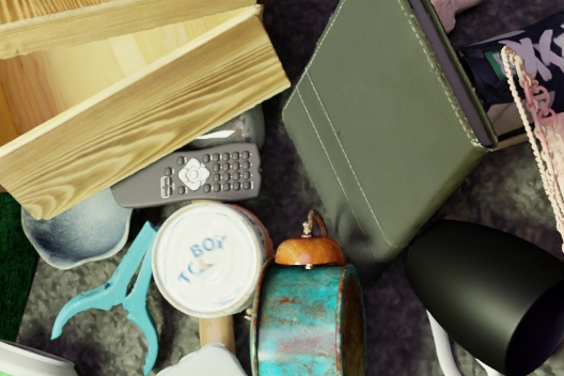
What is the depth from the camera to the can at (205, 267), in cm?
72.8
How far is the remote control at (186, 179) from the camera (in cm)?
76.6
